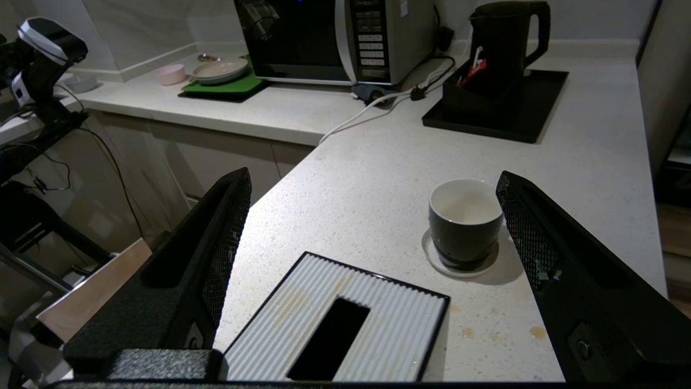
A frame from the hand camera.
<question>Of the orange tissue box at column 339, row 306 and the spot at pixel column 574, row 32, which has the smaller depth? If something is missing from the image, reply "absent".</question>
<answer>absent</answer>
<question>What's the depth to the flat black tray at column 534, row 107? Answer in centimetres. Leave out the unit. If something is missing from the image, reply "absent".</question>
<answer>77.9</answer>
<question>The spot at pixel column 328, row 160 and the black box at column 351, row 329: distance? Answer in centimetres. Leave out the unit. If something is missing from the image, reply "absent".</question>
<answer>51.0</answer>
